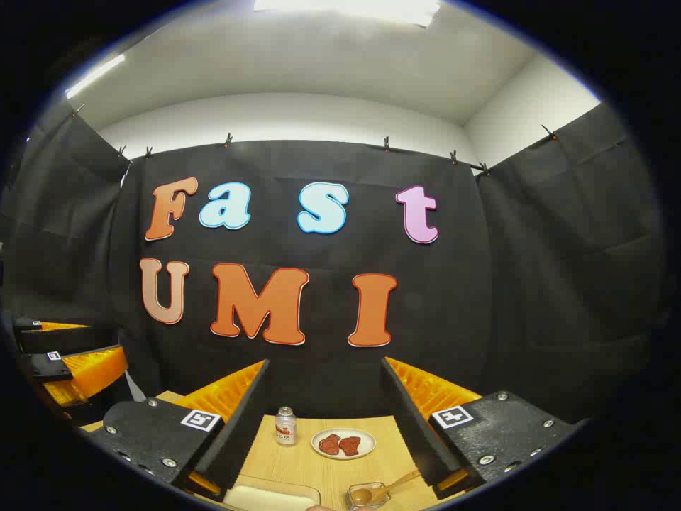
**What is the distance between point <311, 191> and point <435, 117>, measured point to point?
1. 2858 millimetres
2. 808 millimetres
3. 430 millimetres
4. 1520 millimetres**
1. 2858 millimetres

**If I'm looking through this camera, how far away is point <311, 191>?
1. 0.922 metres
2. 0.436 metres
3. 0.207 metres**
1. 0.922 metres

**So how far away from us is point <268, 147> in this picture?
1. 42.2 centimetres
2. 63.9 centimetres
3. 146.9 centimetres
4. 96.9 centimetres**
4. 96.9 centimetres

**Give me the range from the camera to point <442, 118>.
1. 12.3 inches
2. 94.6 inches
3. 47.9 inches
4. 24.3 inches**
2. 94.6 inches

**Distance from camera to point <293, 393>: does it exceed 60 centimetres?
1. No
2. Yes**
2. Yes

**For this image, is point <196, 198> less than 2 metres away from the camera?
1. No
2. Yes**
2. Yes

